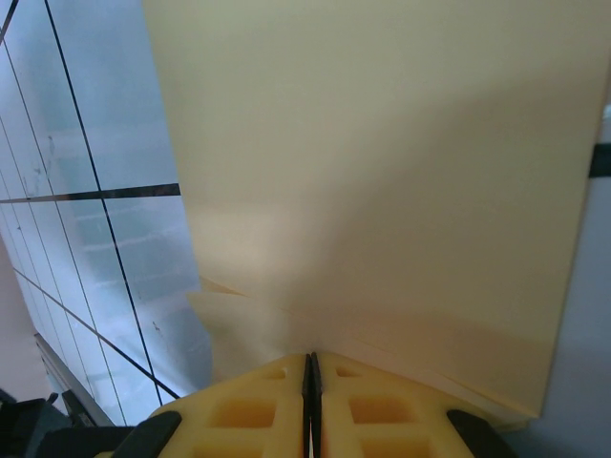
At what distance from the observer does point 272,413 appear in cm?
7.0

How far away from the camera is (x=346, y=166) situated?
0.233 ft

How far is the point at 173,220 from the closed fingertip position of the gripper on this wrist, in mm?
71

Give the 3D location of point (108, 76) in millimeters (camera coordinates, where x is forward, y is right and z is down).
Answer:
(135, -71, -57)

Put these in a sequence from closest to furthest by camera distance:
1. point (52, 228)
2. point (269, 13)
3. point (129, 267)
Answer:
point (269, 13) < point (129, 267) < point (52, 228)

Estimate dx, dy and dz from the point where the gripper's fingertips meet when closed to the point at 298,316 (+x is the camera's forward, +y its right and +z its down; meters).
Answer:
(0.000, -0.004, -0.014)

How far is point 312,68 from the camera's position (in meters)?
0.070

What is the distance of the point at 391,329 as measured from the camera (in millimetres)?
74

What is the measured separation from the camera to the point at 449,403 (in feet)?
0.212

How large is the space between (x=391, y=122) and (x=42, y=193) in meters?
0.291

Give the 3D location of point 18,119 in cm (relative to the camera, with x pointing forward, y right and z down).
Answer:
(25.8, -19.8, -7.8)

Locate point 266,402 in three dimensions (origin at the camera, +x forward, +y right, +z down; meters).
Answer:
(0.069, -0.007, 0.031)

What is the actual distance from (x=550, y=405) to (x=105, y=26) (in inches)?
6.21

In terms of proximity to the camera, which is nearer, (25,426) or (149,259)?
(25,426)

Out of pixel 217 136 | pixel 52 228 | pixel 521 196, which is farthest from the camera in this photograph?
pixel 52 228

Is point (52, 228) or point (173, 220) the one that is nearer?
point (173, 220)

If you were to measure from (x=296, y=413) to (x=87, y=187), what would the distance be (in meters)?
0.176

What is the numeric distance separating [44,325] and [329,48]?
578 mm

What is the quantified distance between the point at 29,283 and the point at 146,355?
0.397m

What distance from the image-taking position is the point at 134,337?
206mm

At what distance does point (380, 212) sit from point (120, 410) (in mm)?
303

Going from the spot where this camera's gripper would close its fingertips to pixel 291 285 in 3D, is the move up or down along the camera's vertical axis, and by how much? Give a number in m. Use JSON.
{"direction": "up", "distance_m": 0.022}

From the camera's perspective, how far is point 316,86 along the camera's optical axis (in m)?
0.071

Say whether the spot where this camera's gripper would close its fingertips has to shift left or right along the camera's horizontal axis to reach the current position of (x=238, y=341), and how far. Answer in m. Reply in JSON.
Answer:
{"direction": "left", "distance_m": 0.023}

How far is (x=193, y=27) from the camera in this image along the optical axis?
0.092 m

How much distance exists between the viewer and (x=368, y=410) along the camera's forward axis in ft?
0.232

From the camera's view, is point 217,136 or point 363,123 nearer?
point 363,123
